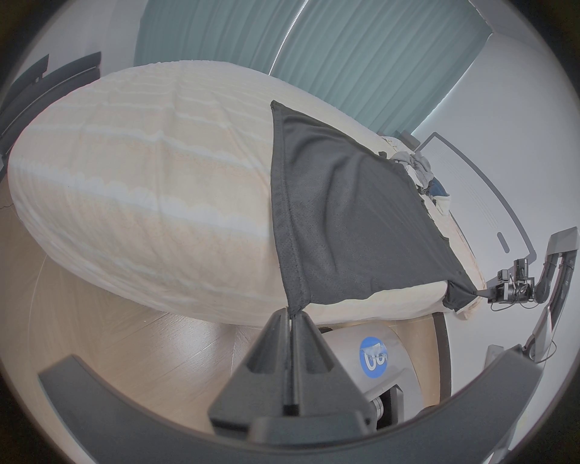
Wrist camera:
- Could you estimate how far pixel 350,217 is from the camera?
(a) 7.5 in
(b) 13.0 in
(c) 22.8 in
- a
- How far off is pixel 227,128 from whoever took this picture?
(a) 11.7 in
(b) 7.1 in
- b
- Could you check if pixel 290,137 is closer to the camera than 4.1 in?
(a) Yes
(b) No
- b
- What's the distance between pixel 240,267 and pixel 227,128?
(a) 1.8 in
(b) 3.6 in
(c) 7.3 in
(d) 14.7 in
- c
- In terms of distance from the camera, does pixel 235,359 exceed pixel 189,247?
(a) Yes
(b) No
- a
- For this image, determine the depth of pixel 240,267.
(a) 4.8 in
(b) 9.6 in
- a
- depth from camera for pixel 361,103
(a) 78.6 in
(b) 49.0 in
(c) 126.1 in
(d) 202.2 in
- b
